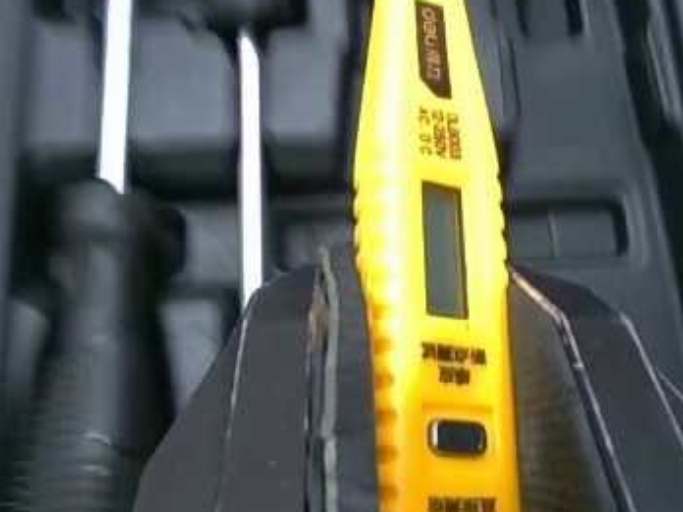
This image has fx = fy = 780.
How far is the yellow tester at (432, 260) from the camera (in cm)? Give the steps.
Real size ~ 1.7 cm
Endpoints: (357, 265), (504, 256)
Size in pixels = sqrt((504 - 357)**2 + (265 - 256)**2) = 147 px
Depth = focal length * real size / size in pixels = 780 * 1.7 / 147 = 9.0 cm
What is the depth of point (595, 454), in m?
0.061
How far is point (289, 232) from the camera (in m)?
0.141
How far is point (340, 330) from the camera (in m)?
0.073
